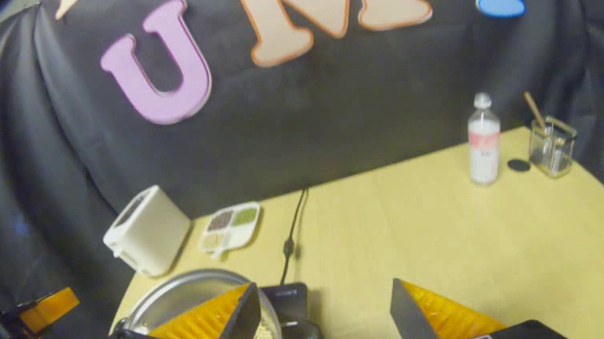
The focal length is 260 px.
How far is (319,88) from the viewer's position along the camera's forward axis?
0.490 metres

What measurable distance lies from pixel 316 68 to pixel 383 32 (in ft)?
0.518

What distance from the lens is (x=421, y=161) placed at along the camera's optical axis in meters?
0.583

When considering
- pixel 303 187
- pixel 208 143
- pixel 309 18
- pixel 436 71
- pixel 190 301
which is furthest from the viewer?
pixel 303 187

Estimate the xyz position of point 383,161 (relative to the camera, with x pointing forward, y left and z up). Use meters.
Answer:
(0.595, -0.195, 0.023)

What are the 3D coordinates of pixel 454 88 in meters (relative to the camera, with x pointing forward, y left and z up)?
(0.468, -0.329, 0.210)

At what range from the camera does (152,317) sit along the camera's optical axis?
0.948 feet

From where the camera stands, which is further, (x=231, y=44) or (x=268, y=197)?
(x=268, y=197)

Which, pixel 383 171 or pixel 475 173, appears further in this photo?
pixel 383 171

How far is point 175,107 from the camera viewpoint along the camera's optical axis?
502 millimetres

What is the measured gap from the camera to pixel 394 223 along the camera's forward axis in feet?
1.452

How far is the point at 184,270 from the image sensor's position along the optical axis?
1.694 feet

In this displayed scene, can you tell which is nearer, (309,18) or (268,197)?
(309,18)

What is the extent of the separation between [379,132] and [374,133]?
0.037 feet

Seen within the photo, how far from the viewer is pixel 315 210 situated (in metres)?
0.571

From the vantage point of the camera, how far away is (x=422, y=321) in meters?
0.087

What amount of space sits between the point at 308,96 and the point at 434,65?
276mm

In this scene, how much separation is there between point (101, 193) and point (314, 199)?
2.226 ft

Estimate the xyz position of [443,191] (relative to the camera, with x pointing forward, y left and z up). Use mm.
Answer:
(460, -286, -49)

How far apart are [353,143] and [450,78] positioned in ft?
0.914

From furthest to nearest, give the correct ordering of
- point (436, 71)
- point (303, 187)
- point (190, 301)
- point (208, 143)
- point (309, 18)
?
1. point (303, 187)
2. point (208, 143)
3. point (436, 71)
4. point (309, 18)
5. point (190, 301)

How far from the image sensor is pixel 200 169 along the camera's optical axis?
1.956 feet

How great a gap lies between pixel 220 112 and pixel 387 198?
408 millimetres
